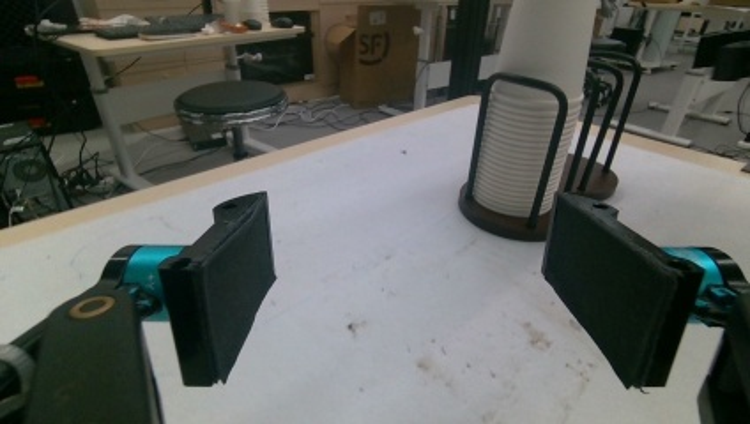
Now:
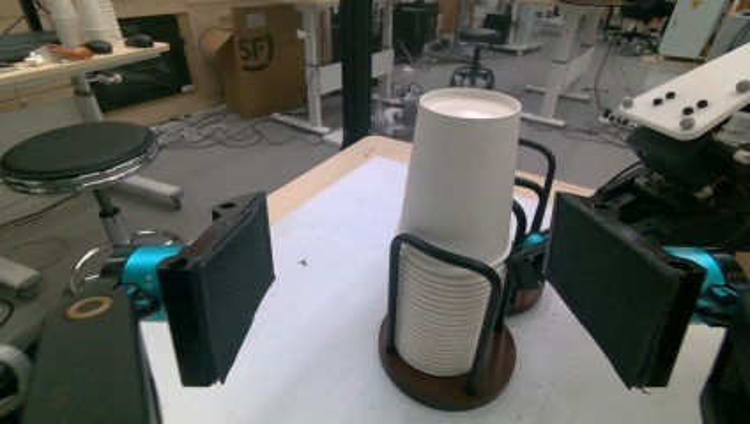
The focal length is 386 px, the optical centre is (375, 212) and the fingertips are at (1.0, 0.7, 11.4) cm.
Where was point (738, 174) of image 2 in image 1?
out of view
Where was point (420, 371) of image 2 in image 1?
[491, 211]
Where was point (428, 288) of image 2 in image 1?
[511, 122]
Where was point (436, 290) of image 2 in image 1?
[517, 123]
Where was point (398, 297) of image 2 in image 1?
[483, 143]
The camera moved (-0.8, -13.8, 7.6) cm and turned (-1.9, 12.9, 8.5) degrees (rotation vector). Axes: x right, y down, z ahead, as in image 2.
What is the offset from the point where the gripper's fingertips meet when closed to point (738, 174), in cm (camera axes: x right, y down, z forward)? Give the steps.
In image 1: out of view, so can't triangulate
Depth ≈ 18.4 cm
Right of the camera ≈ 17.5 cm
Down from the camera ≈ -1.8 cm
Offset = (right, down, depth) − fingertips = (17.5, -1.8, 18.4) − (1.0, 0.7, 11.4) = (16.5, -2.5, 7.0) cm
If I closed now, would that point be between the fingertips? no
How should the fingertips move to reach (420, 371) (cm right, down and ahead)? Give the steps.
In image 1: (491, 211)
Lens distortion: small
Without the rotation = (491, 211) rotated by (1.9, -12.9, -8.5) degrees = (399, 188)
Disparity in y = 188 − 371 = -183 px
Pixels from centre = 188 − 212 = -24 px
Depth = (focal length × move down − pixels from centre × move ahead) ÷ disparity = (386 × (-13.8) − (-24) × 7.6) ÷ (-183) = (-5326.8 − (-182.4)) ÷ (-183) = -5144.4 ÷ (-183) = 28.1 cm
Right of the camera = (x − centre x) × depth ÷ focal length = (420 − 375) × 28.1 ÷ 386 = 3.3 cm
Down from the camera = (y − centre y) × depth ÷ focal length = (371 − 212) × 28.1 ÷ 386 = 11.6 cm
Offset = (right, down, depth) − fingertips = (3.3, 11.6, 28.1) − (1.0, 0.7, 11.4) = (2.3, 10.9, 16.7) cm
If I closed now, would that point be between the fingertips? no
